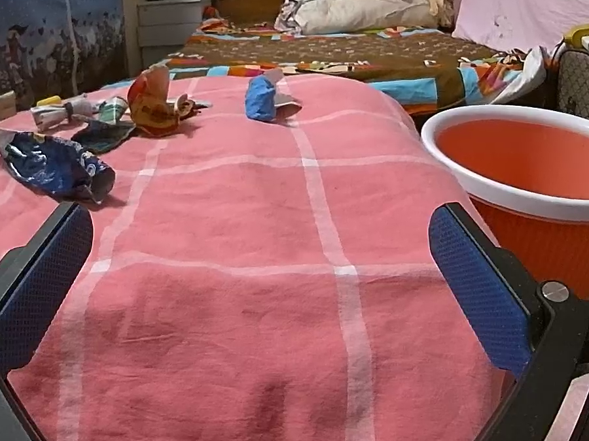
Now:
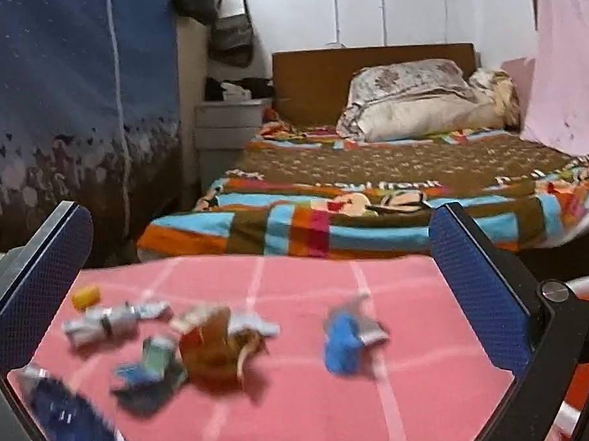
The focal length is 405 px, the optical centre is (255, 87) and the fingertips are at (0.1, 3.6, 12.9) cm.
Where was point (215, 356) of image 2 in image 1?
[156, 109]
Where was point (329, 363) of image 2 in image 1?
[249, 111]
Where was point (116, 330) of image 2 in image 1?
[76, 111]
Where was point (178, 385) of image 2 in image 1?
[126, 135]
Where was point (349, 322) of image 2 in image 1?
[265, 79]
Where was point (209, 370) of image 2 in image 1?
[152, 122]
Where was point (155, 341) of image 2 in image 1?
[108, 103]
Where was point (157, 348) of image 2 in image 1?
[110, 106]
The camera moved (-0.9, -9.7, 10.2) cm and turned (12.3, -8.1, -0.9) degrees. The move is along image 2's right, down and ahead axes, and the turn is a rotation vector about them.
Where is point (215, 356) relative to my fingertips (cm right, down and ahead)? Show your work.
Same point in image 1: (156, 109)
Lens distortion: too large to triangulate
Depth by eye ~ 23.1 cm
Right of the camera ~ -2.7 cm
Down from the camera ~ 18.5 cm
From the fingertips = (right, down, depth) - fingertips = (-2.7, 18.5, 23.1) - (0.1, 3.6, 12.9) = (-2.8, 14.9, 10.2) cm
If I closed now, would that point be between the fingertips? no
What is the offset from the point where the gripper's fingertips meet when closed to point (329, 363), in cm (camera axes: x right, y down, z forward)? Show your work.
Same point in image 1: (249, 111)
Lens distortion: too large to triangulate
Depth by eye ~ 22.7 cm
Right of the camera ~ 5.1 cm
Down from the camera ~ 19.1 cm
From the fingertips = (right, down, depth) - fingertips = (5.1, 19.1, 22.7) - (0.1, 3.6, 12.9) = (5.0, 15.5, 9.8) cm
If I closed now, would that point be between the fingertips? no
